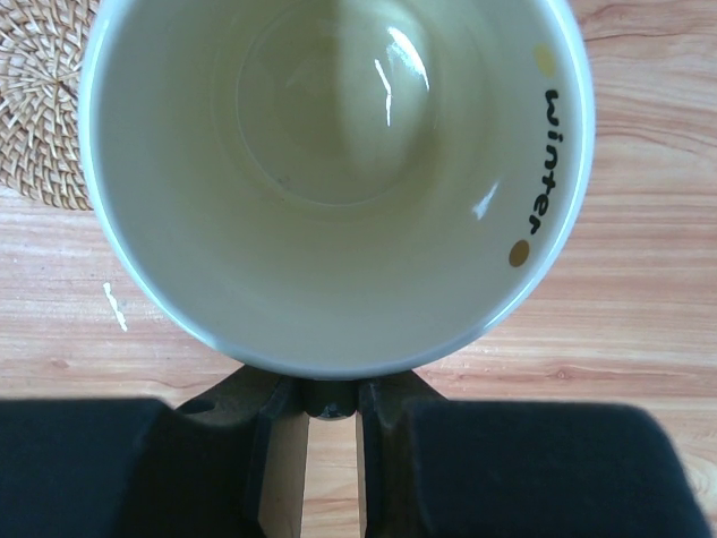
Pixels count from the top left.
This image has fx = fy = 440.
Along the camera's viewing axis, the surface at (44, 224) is 19.4 cm out.
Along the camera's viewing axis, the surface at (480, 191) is 10.4 cm out.
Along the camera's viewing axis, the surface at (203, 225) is 10.2 cm out.
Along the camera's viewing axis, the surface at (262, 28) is 14.1 cm out.
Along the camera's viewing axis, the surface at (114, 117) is 7.5 cm out.
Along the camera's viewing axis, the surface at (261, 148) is 15.3 cm out.
